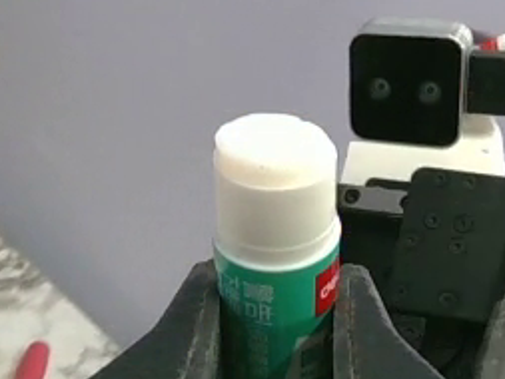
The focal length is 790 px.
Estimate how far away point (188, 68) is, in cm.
76.2
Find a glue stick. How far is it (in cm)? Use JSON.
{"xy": [278, 238], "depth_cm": 11.0}
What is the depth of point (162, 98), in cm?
77.5
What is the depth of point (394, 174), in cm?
28.8
